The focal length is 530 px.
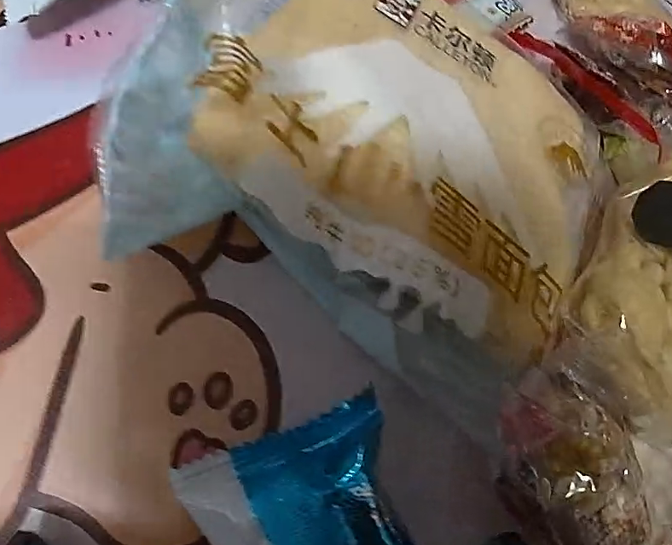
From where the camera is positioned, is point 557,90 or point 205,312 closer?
point 205,312

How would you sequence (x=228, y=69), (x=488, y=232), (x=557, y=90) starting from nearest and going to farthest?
(x=228, y=69)
(x=488, y=232)
(x=557, y=90)

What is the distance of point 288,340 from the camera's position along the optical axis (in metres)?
0.129

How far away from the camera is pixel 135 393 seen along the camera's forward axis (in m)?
0.114

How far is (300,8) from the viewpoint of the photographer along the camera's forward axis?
12.4 cm

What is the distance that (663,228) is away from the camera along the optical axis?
122 mm

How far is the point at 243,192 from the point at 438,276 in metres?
0.043

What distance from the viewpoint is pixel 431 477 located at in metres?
0.128

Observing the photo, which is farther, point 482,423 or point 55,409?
point 482,423

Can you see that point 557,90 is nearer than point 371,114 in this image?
No

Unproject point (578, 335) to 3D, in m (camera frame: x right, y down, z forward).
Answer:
(0.061, 0.013, 0.121)

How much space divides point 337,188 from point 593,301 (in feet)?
0.235

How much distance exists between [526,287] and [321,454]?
0.062 meters

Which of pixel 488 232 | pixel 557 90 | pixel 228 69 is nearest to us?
pixel 228 69

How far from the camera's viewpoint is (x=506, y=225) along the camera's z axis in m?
0.122

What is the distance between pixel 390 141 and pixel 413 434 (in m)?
0.073

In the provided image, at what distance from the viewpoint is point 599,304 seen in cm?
12.2

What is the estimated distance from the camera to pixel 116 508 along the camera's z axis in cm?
10.3

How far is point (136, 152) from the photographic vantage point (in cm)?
10.4

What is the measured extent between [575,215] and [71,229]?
138 millimetres

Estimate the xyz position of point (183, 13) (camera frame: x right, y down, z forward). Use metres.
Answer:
(-0.034, -0.066, 0.114)

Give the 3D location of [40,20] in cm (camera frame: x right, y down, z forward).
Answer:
(-9.2, -9.2, 14.3)

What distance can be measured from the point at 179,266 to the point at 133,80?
0.158ft
